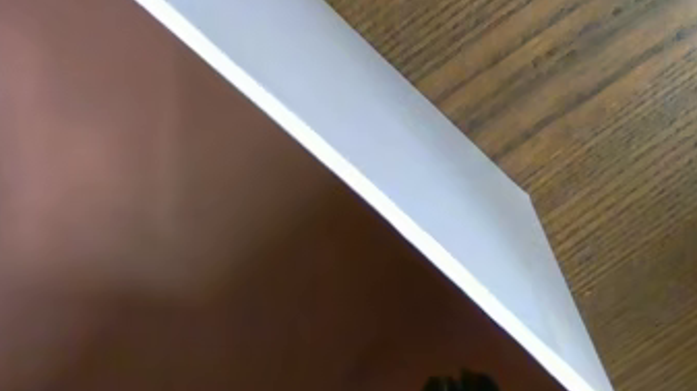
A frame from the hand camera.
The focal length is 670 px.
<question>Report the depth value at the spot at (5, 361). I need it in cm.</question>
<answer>The depth is 20.4 centimetres.</answer>
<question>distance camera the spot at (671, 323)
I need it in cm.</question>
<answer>It's 17.7 centimetres away.</answer>
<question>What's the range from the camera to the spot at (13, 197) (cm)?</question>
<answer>I'd estimate 18.6 centimetres.</answer>
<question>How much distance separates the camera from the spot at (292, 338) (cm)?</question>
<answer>19.1 centimetres from the camera.</answer>
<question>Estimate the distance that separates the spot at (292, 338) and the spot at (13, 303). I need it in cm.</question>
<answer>Somewhere around 7.4 centimetres.</answer>
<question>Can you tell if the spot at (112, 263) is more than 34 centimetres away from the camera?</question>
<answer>nope</answer>
